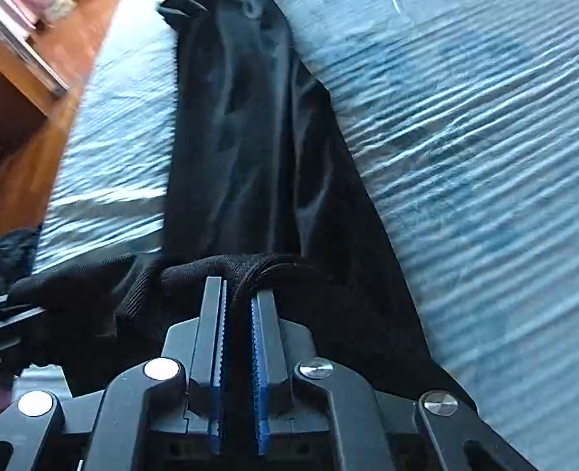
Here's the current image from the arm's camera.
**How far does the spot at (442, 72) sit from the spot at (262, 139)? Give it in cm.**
About 14.5 cm.

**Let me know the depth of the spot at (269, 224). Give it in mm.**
About 243 mm.

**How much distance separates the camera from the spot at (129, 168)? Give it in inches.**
About 13.9 in.

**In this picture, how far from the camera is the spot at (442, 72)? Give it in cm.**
About 27.2 cm.

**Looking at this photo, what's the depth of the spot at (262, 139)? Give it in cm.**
About 28.1 cm.

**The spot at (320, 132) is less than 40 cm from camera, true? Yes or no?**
Yes.

